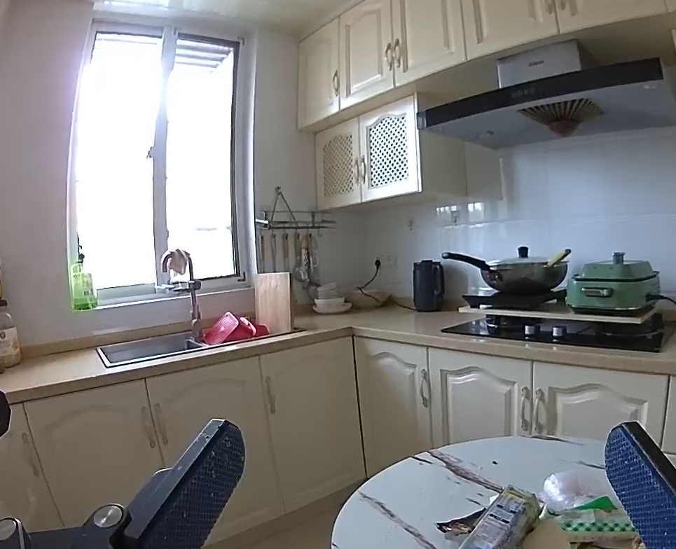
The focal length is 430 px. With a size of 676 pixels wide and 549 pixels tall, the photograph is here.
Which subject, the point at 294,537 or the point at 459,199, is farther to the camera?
the point at 459,199

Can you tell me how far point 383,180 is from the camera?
6.459 ft

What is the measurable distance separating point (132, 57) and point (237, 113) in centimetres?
68.9

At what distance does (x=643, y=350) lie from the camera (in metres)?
0.934

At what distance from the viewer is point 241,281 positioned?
2.187 m

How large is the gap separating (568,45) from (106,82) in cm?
199.4

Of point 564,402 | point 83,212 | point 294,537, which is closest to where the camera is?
point 564,402

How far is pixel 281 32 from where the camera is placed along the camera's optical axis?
2.215m

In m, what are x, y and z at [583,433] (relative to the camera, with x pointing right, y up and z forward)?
(0.673, -0.448, 1.005)

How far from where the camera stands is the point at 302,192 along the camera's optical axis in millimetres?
2323

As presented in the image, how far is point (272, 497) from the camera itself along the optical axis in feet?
5.020

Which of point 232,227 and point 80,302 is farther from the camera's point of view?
point 232,227

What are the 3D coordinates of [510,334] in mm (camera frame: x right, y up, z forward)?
(554, -193, 1312)

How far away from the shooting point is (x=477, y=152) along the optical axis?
1.906 meters

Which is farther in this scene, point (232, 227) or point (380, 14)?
point (232, 227)

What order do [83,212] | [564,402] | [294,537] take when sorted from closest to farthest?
1. [564,402]
2. [294,537]
3. [83,212]

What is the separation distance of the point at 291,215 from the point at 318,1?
1.144 m

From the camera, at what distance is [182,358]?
1.348 metres

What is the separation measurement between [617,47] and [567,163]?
56.9 centimetres

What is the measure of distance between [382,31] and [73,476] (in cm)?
209.9

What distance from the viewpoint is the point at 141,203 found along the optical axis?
189.9 centimetres

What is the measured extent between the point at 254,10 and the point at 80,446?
2.090 metres

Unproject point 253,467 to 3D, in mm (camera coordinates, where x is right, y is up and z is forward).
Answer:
(-341, -705, 1485)
